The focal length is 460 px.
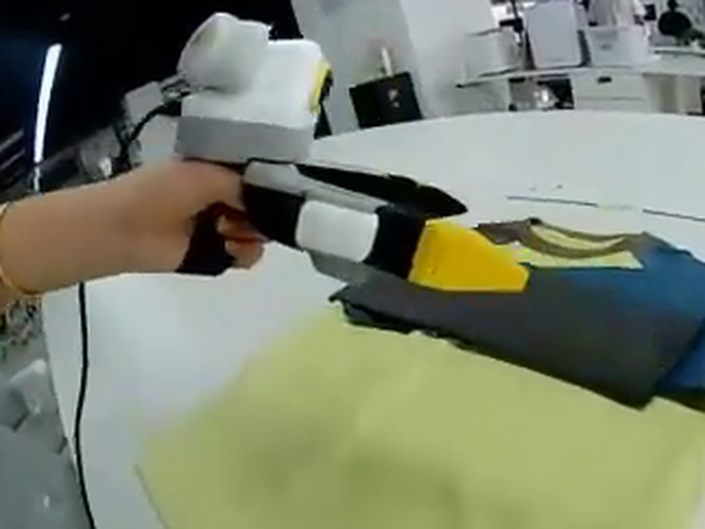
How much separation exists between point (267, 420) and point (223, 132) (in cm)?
20.6

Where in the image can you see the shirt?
(448, 508)

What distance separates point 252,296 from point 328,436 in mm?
291

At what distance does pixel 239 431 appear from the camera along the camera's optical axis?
318 millimetres

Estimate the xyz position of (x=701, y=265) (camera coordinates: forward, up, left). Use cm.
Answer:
(30.3, 1.4, -28.4)

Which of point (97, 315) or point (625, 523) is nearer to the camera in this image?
point (625, 523)

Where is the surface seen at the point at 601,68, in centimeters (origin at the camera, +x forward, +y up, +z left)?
(189.9, 103.7, -113.4)

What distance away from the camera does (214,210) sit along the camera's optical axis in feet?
0.771

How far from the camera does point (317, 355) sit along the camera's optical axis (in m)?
0.368

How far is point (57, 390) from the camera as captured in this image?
55.2 cm

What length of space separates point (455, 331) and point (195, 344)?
298 mm

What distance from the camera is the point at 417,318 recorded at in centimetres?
35.8

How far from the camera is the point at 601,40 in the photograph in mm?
1863

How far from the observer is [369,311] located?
0.392 metres

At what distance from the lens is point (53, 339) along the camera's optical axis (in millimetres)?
791

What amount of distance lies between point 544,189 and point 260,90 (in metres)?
0.456

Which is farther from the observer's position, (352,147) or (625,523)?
(352,147)

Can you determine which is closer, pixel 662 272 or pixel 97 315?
pixel 662 272
